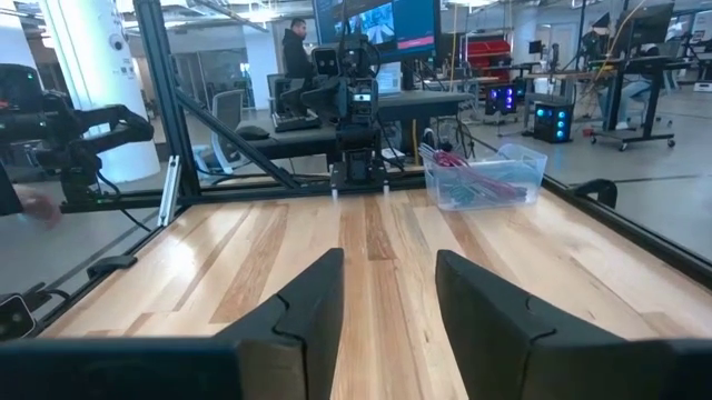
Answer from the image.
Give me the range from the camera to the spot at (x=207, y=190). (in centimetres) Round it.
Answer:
Roughly 81 centimetres from the viewpoint.
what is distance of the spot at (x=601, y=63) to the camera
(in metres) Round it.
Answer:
I'd estimate 4.11 metres.
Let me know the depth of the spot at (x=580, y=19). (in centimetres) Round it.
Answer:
457 centimetres, roughly.
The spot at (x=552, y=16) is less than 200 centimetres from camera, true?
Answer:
no
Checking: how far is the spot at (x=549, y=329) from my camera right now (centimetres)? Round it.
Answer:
I'd estimate 6 centimetres.
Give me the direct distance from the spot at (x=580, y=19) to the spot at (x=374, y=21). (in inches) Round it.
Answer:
Somewhere around 190 inches.
